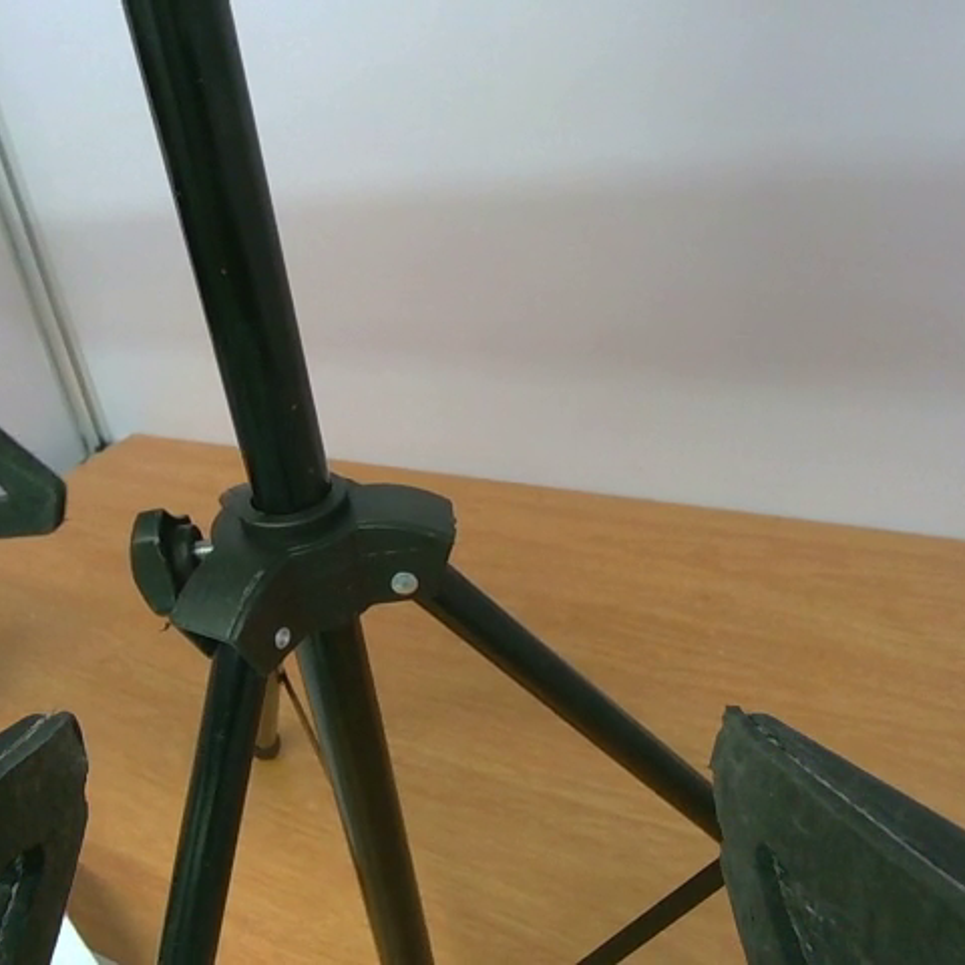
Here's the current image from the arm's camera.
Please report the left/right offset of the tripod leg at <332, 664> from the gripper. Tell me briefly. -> For the tripod leg at <332, 664>: 1.6 cm left.
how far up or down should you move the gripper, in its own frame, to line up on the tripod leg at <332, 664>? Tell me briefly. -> Move 5.3 cm down.
